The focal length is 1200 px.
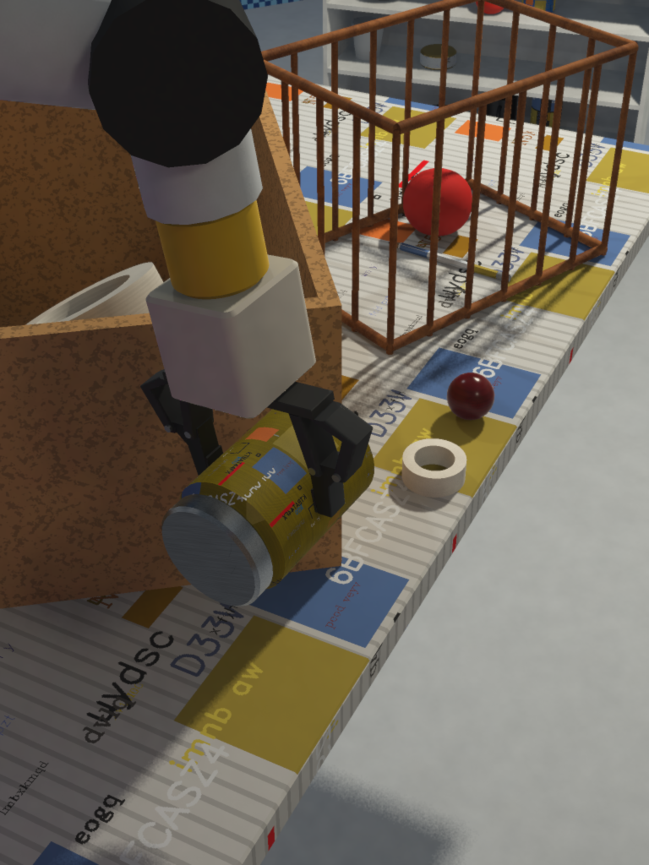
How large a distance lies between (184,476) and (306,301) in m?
0.148

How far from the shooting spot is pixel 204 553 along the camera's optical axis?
631 millimetres

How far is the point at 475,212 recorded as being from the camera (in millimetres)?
1065

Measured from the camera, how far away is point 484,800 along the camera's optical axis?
1.749 m

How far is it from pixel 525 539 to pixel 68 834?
1.588 m

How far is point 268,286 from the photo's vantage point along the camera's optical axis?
57.7 cm

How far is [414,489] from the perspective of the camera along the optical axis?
930 millimetres

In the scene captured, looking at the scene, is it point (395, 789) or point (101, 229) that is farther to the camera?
point (395, 789)

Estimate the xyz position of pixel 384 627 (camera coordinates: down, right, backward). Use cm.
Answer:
(13.3, 4.1, -81.9)

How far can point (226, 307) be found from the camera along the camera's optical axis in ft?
1.847

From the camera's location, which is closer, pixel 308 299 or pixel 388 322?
pixel 308 299

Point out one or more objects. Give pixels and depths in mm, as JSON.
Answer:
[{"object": "ball", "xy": [470, 396], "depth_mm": 980}]

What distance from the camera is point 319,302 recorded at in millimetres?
737

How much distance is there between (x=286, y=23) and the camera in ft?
14.575

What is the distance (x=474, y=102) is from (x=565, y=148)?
1.567 ft

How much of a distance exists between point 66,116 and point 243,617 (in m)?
0.478

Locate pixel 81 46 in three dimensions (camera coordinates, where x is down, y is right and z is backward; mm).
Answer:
(-158, -99, -489)

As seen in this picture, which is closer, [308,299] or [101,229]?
[308,299]
